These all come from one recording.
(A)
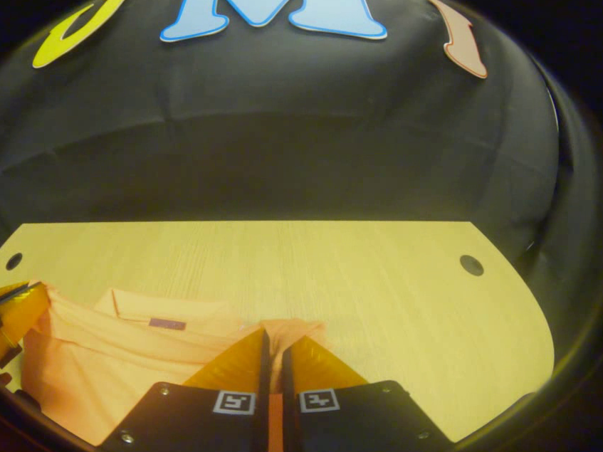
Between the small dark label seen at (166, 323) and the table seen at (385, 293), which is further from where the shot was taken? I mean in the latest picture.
the table

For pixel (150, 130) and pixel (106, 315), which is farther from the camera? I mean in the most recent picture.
pixel (150, 130)

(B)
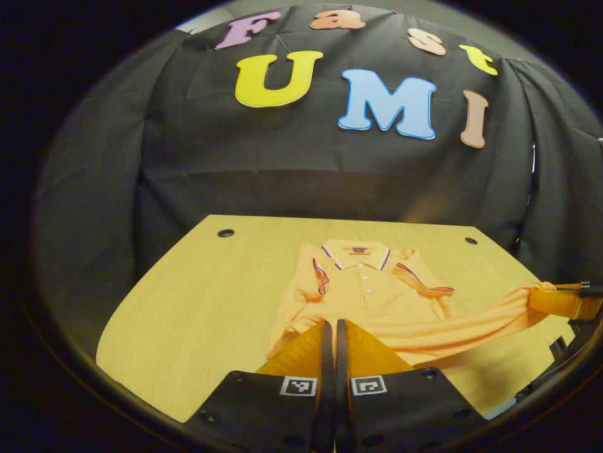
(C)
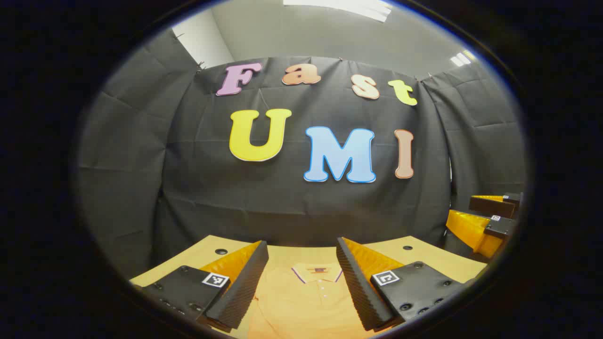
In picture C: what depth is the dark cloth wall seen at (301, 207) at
75.0 centimeters

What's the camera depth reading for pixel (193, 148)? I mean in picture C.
76.4 centimeters

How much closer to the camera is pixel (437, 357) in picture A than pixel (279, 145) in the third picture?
60.7 centimeters

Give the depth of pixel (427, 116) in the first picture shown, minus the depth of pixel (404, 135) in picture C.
-44.4 centimeters

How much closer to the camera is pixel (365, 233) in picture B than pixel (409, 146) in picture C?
10.2 centimeters

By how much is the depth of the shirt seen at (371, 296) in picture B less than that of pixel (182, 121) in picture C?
41.6 centimeters

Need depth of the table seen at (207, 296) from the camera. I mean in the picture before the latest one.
36.3 centimeters

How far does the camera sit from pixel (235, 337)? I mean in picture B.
27.6 centimeters

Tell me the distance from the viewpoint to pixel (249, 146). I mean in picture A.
30.8 centimeters

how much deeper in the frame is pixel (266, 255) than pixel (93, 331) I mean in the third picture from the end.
16.6 centimeters

